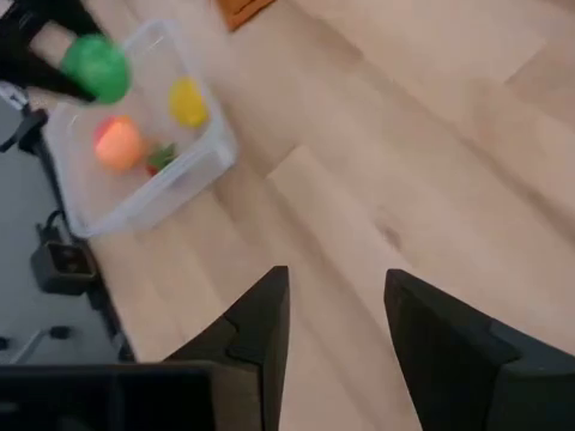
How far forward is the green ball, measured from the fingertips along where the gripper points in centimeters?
That'd be 20.5cm.
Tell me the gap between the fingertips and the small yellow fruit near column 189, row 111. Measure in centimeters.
29.9cm in a straight line.
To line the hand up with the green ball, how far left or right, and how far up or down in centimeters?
15.4cm left and 6.1cm up, roughly.
